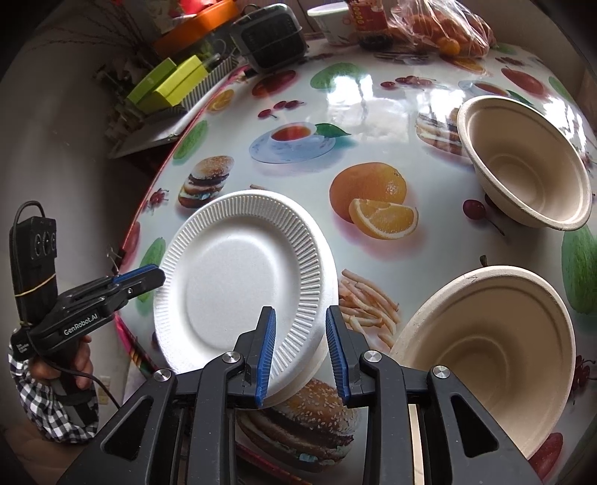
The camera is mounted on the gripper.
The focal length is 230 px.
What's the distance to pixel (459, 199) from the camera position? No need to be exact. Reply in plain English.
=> 145 mm or so.
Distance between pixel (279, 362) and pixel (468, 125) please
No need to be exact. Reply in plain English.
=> approx 214 mm
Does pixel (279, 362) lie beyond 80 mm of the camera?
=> Yes.
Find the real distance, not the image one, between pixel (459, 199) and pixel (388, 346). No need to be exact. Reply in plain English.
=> It comes to 124 mm.
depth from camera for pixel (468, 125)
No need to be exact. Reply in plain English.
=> That's 116 mm.
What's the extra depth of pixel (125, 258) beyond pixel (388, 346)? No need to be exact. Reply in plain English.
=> Pixel (125, 258) is farther by 176 mm.
